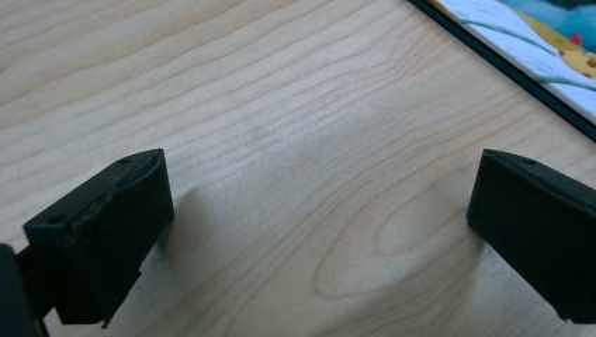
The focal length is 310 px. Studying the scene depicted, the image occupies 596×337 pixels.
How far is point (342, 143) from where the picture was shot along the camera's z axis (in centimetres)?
10.5

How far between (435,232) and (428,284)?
0.02 metres

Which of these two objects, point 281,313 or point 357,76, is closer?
point 281,313

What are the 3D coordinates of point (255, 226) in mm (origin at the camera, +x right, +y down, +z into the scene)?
(-13, 18, 94)

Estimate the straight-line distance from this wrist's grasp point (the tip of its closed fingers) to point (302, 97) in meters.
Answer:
0.02

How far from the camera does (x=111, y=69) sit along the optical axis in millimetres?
117

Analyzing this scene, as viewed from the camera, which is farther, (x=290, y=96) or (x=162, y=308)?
(x=290, y=96)

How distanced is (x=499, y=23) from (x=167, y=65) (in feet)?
0.45

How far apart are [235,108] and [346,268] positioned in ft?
0.22

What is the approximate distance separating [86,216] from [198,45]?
0.290ft

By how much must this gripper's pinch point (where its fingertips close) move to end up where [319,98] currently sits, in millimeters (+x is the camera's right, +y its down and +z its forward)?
(3, -21, 5)

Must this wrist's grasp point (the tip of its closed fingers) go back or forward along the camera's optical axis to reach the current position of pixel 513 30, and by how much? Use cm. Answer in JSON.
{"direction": "forward", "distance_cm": 1.9}

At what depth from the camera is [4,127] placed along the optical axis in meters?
0.11

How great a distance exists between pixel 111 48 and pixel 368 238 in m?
0.12

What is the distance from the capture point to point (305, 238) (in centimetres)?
9.3

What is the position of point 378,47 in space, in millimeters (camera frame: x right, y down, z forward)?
(32, -49, 122)

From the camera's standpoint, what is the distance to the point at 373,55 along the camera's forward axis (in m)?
0.12

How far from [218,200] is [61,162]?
0.06 metres

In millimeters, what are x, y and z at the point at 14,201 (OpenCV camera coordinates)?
(-90, 10, 96)

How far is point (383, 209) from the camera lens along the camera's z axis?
3.80 inches

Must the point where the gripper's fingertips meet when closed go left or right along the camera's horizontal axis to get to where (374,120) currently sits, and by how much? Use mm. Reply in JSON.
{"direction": "right", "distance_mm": 23}

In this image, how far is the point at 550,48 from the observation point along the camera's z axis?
12.2 cm

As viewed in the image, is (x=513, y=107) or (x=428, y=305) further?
(x=513, y=107)

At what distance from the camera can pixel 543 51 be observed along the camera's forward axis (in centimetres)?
12.2

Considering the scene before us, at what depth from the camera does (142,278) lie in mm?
88
